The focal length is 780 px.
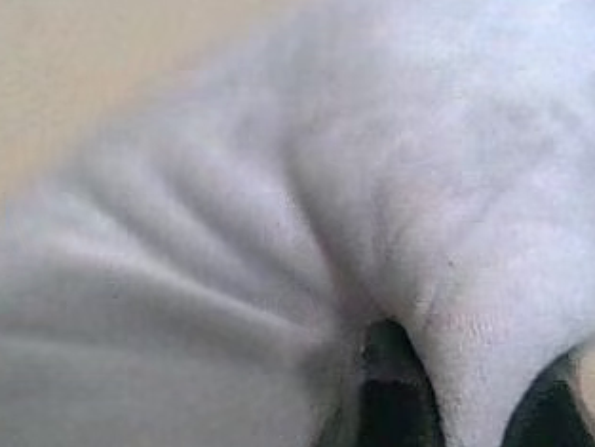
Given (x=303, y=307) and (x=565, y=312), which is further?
(x=303, y=307)

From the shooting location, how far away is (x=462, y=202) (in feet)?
0.29

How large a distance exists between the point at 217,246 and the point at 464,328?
0.06m

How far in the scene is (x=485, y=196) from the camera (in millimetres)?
89

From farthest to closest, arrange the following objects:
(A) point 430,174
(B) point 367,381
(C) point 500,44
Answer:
(C) point 500,44 > (A) point 430,174 > (B) point 367,381

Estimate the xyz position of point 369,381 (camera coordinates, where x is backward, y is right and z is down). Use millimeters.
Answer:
(-71, 7, 15)

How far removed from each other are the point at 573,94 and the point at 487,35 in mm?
18

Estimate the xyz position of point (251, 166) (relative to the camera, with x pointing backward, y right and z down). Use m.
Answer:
(-0.128, -0.007, -0.009)

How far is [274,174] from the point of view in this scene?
12.5cm

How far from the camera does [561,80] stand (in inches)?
4.41

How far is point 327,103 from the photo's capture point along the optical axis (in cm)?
12.2

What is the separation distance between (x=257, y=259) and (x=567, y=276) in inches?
2.35

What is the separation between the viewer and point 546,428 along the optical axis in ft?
0.21

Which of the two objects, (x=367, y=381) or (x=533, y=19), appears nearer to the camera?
(x=367, y=381)

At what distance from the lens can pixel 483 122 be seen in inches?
4.07

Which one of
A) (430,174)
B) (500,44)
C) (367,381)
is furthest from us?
(500,44)

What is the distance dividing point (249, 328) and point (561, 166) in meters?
0.06

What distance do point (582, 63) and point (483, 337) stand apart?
0.201 feet

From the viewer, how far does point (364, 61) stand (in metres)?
0.12

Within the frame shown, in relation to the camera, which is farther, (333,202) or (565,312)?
(333,202)

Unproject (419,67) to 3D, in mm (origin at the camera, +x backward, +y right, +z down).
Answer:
(-116, 18, -23)

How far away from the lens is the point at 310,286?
0.12m
